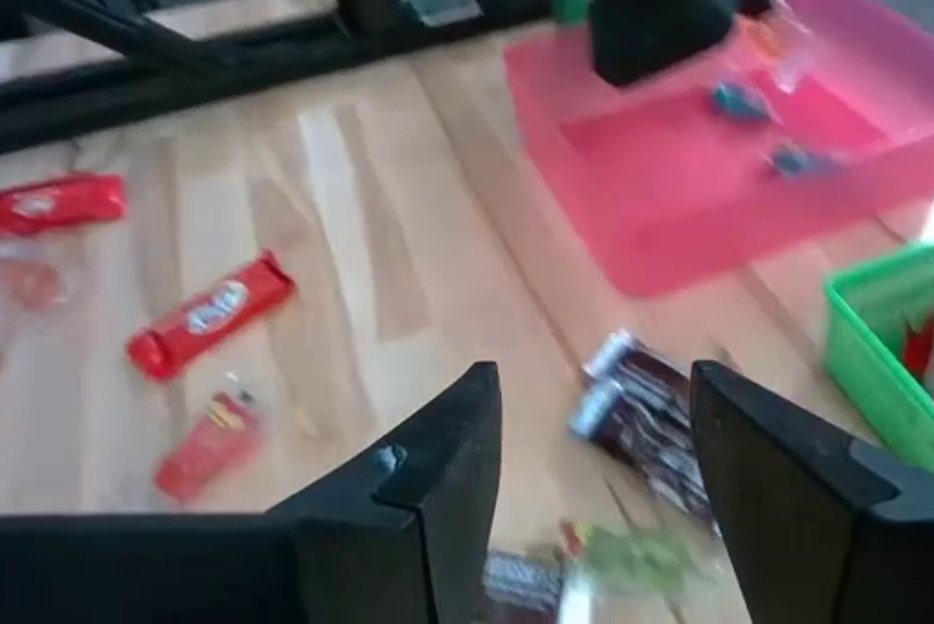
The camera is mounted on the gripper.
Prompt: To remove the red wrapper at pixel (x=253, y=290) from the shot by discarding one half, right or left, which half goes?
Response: Left

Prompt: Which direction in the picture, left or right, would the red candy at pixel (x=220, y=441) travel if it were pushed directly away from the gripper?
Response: Left

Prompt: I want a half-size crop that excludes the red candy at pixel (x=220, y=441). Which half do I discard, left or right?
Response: Left

